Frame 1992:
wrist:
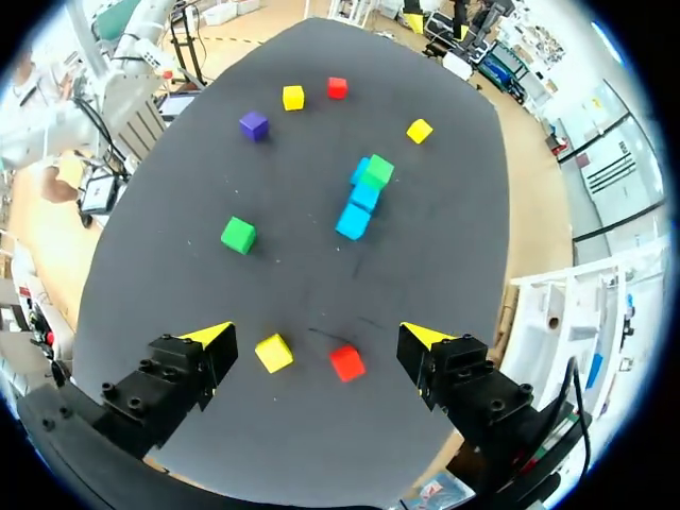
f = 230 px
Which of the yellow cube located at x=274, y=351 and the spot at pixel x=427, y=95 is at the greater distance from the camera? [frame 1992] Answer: The spot at pixel x=427, y=95.
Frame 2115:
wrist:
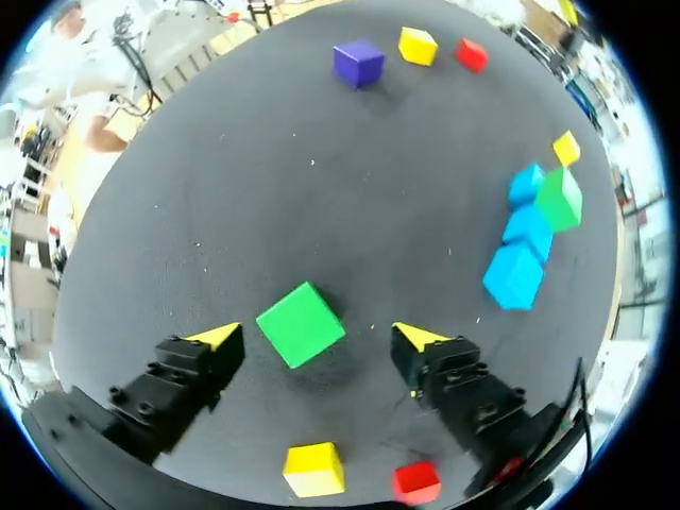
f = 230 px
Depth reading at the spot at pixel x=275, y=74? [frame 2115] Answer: 6 in.
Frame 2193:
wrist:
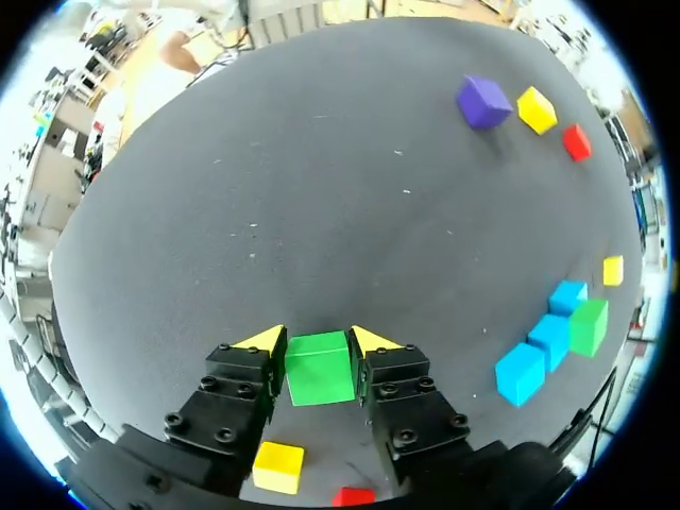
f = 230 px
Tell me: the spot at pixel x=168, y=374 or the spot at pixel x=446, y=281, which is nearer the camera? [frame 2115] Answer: The spot at pixel x=168, y=374.
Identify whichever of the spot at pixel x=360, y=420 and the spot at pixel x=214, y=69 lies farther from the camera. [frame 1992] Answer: The spot at pixel x=214, y=69.
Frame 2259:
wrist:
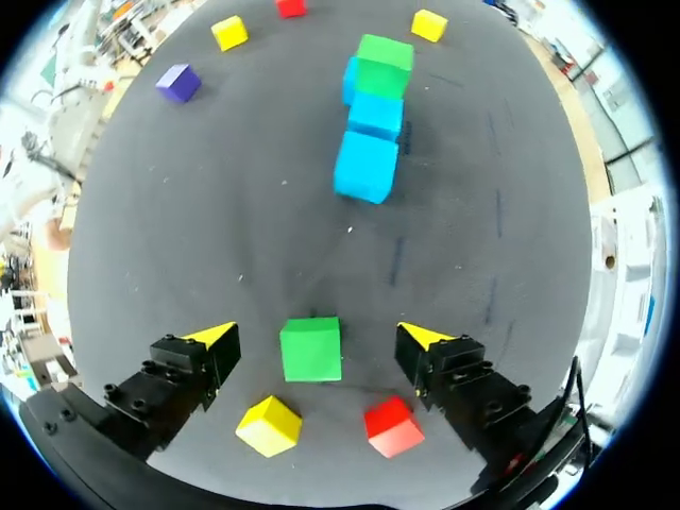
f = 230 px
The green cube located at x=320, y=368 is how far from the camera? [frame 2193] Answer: 4 in.
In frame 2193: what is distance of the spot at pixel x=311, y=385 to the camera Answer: 4 in.
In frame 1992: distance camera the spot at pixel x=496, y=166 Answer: 15 in.
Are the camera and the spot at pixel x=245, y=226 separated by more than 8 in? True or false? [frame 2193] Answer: False.
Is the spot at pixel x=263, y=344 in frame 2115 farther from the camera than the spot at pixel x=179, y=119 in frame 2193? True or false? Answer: False.
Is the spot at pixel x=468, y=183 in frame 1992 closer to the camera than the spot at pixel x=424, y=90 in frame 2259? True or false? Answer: False.
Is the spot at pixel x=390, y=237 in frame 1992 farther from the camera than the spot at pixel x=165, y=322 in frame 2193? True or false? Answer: True.
